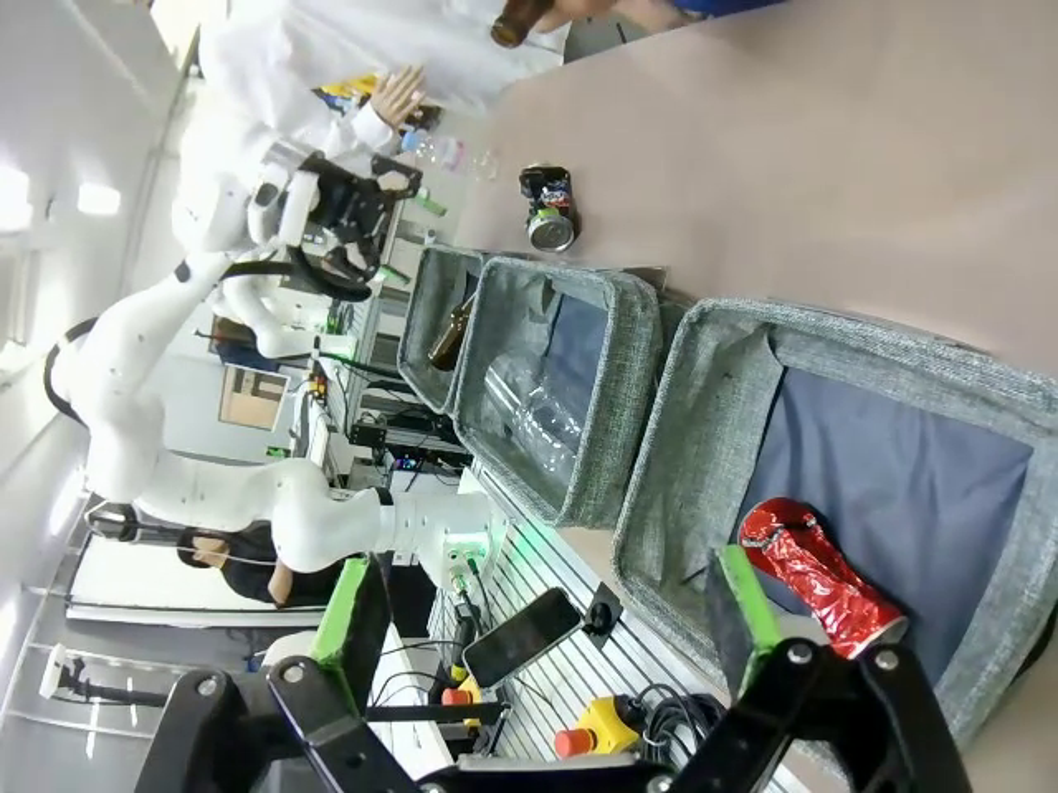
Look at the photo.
1. Before the grasp: does the dark can seen at 552,227 fit within a 40 millimeters grip aperture? (yes/no)
no
2. depth from camera for the dark can seen at 552,227
Reply in plain English.
Close to 708 millimeters.
